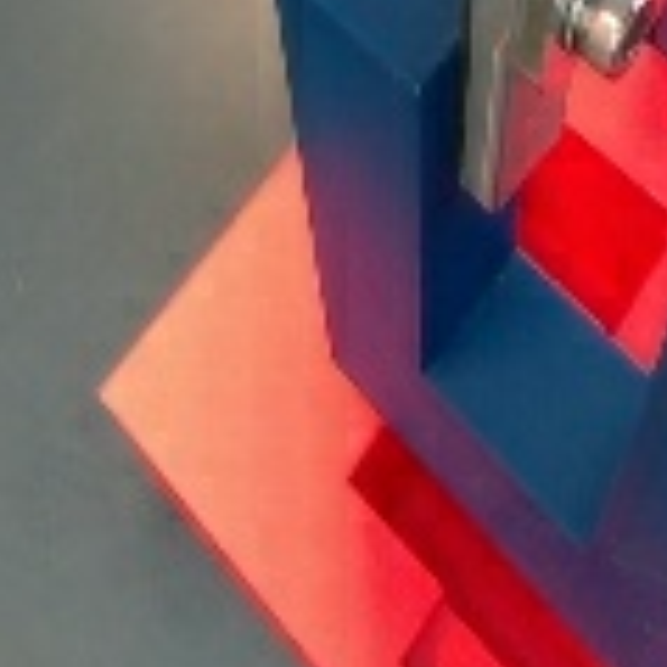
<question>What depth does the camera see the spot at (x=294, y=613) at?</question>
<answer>The camera is 8.5 inches from the spot at (x=294, y=613).</answer>
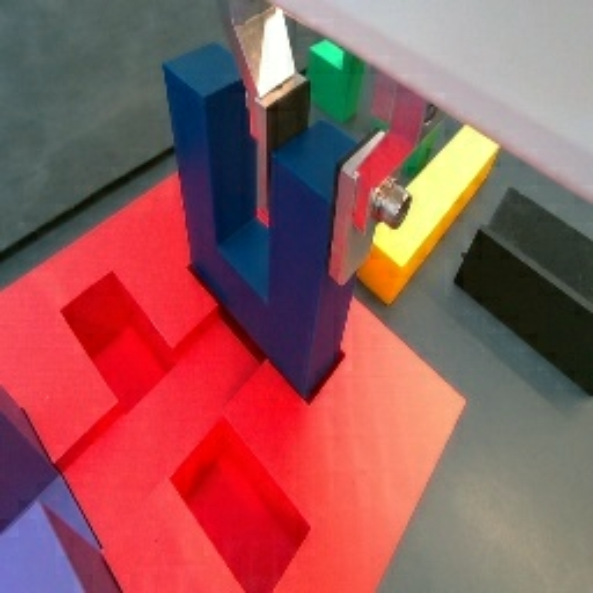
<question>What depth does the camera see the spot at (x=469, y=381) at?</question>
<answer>The camera is 10.7 inches from the spot at (x=469, y=381).</answer>
